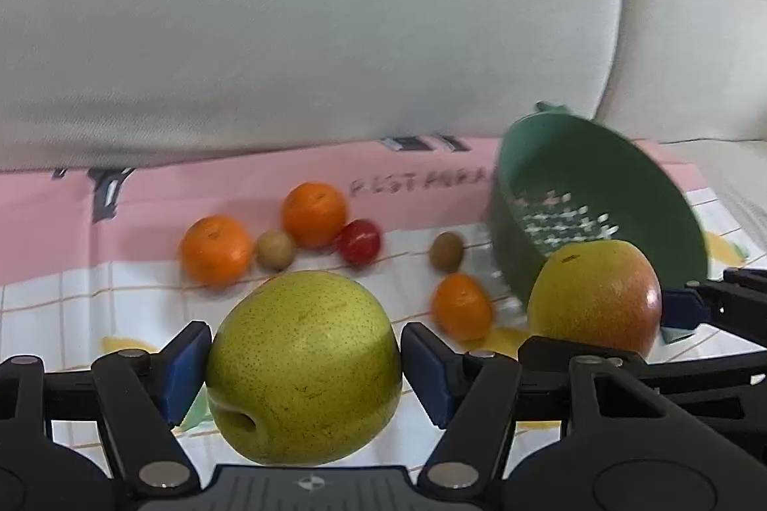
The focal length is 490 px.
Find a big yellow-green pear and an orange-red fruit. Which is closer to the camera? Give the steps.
Big yellow-green pear: at (304, 371), depth ≈ 11.9 cm
Orange-red fruit: at (598, 298), depth ≈ 16.2 cm
Compare the depths: 11.9 < 16.2
Closer to the camera: big yellow-green pear
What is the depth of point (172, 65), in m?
0.37
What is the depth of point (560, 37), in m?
0.45
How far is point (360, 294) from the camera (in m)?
0.14
